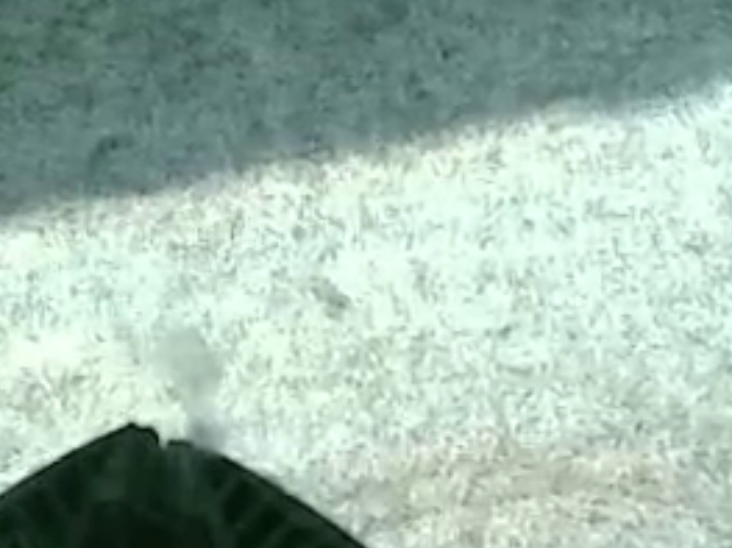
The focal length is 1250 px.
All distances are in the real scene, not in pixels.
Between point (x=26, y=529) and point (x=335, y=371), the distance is one hundred fifteen millimetres.
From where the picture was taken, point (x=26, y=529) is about one hundred ten millimetres away.
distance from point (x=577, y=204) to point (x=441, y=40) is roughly forty-four millimetres
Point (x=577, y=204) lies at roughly two hundred thirty-nine millimetres from the camera.
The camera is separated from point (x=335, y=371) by two hundred twenty-three millimetres.
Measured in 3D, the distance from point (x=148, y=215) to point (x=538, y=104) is seventy-nine millimetres.
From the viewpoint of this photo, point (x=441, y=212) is two hundred thirty-seven millimetres away.
